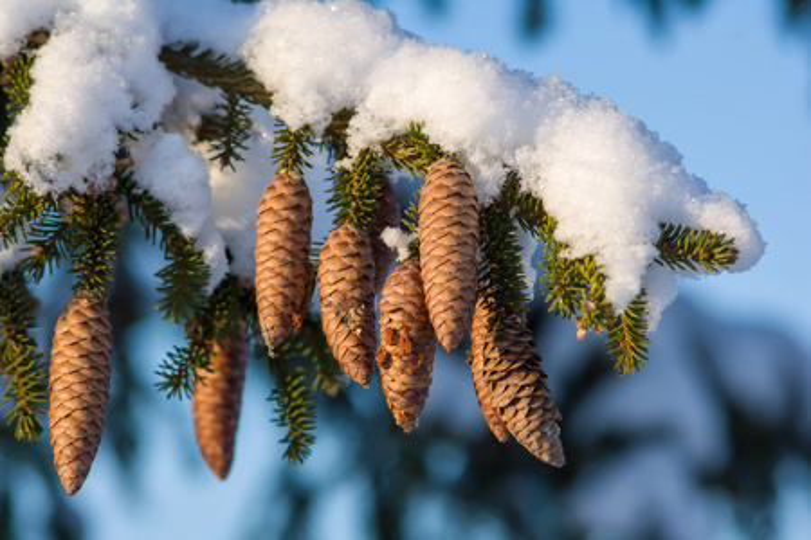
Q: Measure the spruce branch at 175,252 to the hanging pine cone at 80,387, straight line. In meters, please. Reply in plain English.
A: That's roughly 0.116 meters.
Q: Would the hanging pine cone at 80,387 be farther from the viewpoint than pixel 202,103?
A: no
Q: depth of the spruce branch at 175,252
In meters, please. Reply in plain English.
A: Roughly 0.704 meters from the viewpoint.
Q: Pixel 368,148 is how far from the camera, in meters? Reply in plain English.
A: The depth is 0.662 meters.
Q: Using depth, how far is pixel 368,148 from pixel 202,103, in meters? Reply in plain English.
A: It's about 0.178 meters.
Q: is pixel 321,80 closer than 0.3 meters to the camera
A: no
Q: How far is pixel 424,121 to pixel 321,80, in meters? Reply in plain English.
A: Somewhere around 0.082 meters.
